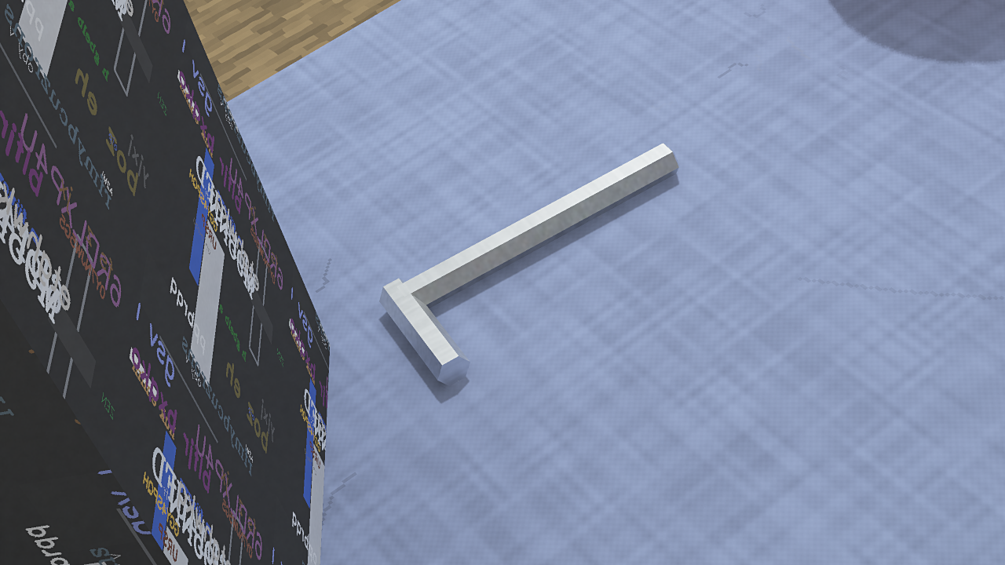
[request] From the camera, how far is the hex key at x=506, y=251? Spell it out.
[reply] Two hundred ninety-five millimetres
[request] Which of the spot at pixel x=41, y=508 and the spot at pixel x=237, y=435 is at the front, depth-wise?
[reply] The spot at pixel x=41, y=508
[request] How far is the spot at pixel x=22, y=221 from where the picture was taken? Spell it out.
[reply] One hundred sixty millimetres
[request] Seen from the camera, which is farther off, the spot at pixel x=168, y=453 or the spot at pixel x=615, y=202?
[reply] The spot at pixel x=615, y=202
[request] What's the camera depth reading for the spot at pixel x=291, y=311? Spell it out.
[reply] Two hundred sixty-seven millimetres
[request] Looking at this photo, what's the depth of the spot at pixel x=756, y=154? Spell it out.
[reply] Three hundred six millimetres
